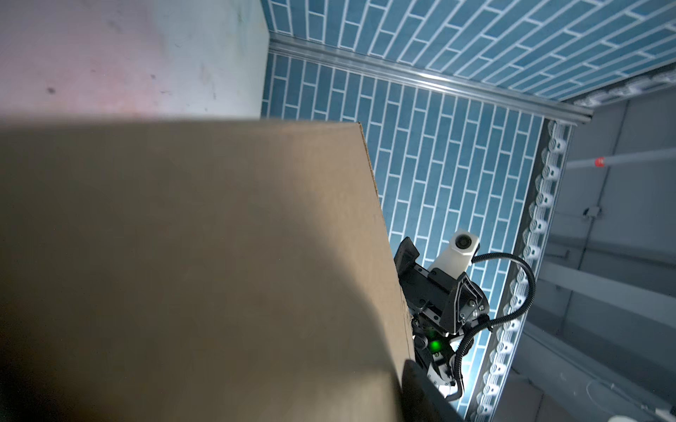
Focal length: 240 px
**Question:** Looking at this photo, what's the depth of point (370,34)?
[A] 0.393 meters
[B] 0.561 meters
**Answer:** [B]

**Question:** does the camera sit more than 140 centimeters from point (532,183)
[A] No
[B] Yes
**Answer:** [A]

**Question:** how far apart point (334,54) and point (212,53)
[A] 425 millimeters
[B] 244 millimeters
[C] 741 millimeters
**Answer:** [A]

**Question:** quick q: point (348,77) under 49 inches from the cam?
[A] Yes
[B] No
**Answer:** [A]

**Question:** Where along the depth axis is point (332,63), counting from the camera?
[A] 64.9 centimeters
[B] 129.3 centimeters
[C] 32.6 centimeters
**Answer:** [A]

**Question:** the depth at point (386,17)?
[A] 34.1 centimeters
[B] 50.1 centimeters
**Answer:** [B]

